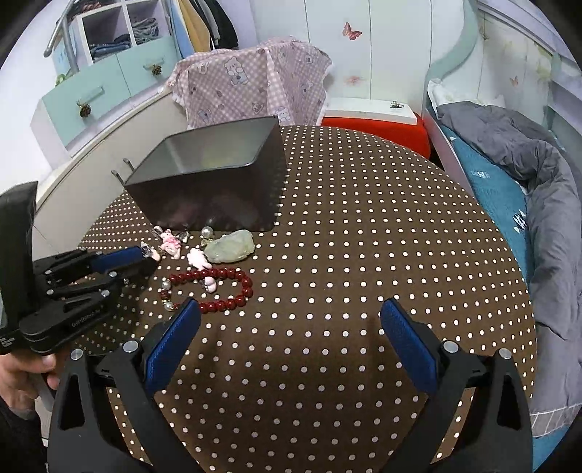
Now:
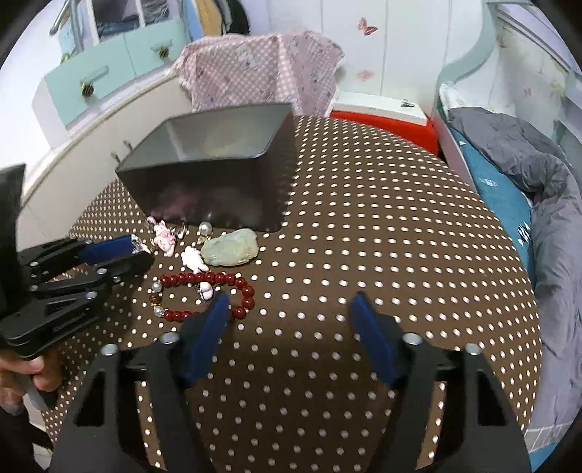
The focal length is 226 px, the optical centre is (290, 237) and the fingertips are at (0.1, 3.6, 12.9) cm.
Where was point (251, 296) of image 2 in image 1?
[250, 286]
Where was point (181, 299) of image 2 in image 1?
[188, 294]
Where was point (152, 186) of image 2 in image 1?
[157, 197]
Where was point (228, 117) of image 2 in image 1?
[222, 132]
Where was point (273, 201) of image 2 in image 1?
[266, 204]
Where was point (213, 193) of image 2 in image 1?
[213, 200]
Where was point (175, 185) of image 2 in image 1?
[178, 195]
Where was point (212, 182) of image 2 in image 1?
[211, 191]
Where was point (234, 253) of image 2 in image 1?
[234, 251]
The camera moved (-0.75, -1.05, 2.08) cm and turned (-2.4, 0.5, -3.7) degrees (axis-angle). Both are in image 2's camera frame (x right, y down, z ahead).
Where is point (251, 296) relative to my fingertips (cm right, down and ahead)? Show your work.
Match in image 1: (250, 286)
Lens distortion: small
Corrected for the turn = (250, 286) rotated by (2.4, -0.5, 3.7) degrees = (246, 274)
Shift in y = 274 - 296 = -22 px
Pixels from centre = 274 - 237 = 37 px
Depth = (focal length * move down - pixels from centre * move ahead) / shift = (226 * (-1.05) - 37 * 2.08) / (-22) = (-237.3 - 76.96) / (-22) = -314.26 / (-22) = 14.3 cm
Right of the camera ≈ -2.5 cm
Down from the camera ≈ 3.9 cm
Offset = (right, down, depth) - fingertips = (-2.5, 3.9, 14.3) - (0.1, 3.6, 12.9) = (-2.6, 0.3, 1.4) cm
Would closing now pinch that exact spot? maybe
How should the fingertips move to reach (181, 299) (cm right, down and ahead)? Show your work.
Match in image 1: (188, 294)
Lens distortion: too large to triangulate
Estimated depth ≈ 14.3 cm
Right of the camera ≈ -7.7 cm
Down from the camera ≈ 4.4 cm
Offset = (right, down, depth) - fingertips = (-7.7, 4.4, 14.3) - (0.1, 3.6, 12.9) = (-7.8, 0.8, 1.4) cm
Would closing now pinch that exact spot? no
